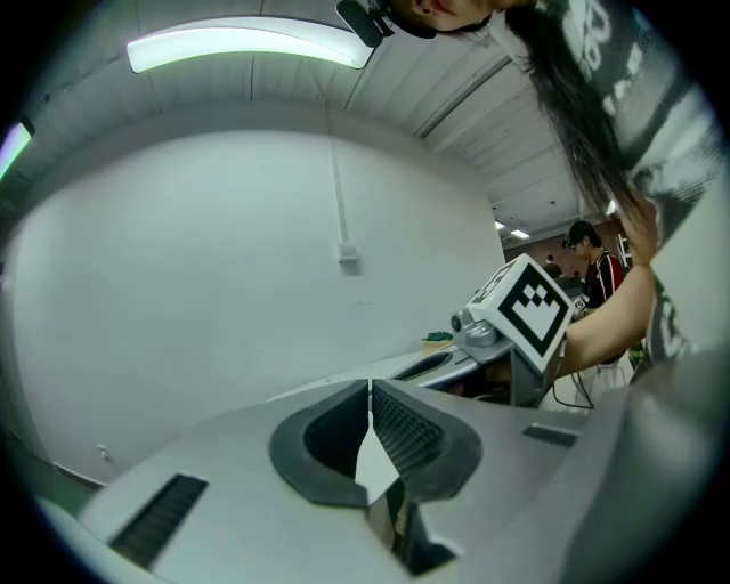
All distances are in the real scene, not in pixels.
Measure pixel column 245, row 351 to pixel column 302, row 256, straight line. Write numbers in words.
fifty centimetres

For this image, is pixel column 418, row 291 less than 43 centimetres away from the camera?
no

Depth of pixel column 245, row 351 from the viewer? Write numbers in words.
sixty-three centimetres

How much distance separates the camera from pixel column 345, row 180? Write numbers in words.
ninety-three centimetres

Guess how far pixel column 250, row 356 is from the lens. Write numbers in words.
sixty-four centimetres

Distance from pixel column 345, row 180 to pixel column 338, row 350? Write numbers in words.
ninety-six centimetres

